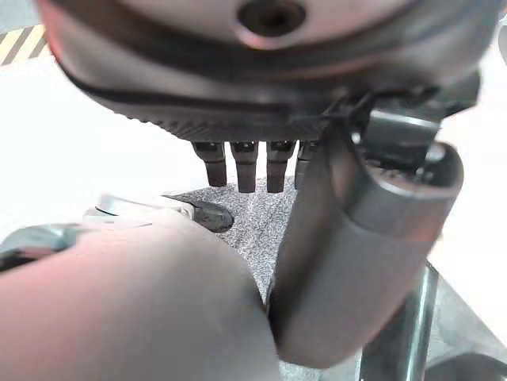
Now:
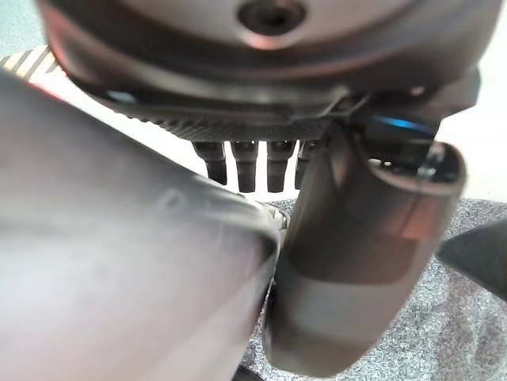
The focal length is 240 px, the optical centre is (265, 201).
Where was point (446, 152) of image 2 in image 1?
on the gripper
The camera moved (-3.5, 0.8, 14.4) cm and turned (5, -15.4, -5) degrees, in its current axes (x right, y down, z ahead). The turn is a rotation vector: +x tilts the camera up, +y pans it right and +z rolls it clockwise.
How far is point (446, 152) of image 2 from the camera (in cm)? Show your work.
Match in image 1: it moves with the camera, so can't triangulate
Estimated depth ≈ 6.2 cm
